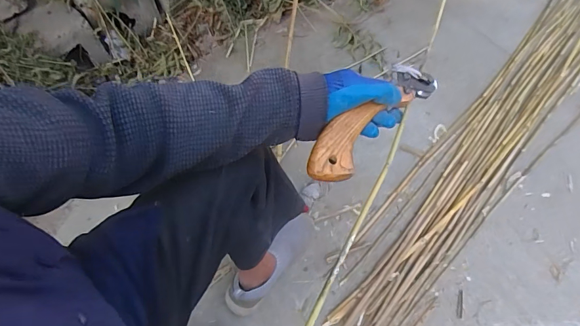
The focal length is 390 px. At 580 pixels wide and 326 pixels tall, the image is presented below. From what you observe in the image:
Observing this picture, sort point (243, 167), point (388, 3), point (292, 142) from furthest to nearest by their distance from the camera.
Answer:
point (388, 3) > point (292, 142) > point (243, 167)

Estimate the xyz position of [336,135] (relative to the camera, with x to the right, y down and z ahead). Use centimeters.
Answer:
(5.3, -3.1, 43.8)

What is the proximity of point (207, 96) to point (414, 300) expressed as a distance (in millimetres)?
708

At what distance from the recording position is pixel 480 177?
3.245 feet

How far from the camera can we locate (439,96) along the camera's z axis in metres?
1.09

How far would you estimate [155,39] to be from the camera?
1.15m

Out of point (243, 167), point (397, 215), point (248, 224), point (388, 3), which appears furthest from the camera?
point (388, 3)

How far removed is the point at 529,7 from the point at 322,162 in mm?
1228

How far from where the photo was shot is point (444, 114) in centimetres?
108.0

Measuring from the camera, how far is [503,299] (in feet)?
2.89

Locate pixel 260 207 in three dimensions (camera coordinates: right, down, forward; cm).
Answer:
(-4.2, 6.4, 55.2)

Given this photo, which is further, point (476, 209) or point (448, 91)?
point (448, 91)

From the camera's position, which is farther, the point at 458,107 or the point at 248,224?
the point at 458,107

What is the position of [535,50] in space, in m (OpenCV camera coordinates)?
(0.745, -0.344, 1.171)

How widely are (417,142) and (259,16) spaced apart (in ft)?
2.07

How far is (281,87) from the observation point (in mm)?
420

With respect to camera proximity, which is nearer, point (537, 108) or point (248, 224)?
point (248, 224)

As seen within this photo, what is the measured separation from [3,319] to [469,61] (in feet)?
4.01

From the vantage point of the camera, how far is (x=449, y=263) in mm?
908

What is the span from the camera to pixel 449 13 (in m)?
1.23

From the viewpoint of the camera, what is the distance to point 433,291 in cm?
88.3

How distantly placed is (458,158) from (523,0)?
26.24 inches

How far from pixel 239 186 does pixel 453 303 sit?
2.125 feet
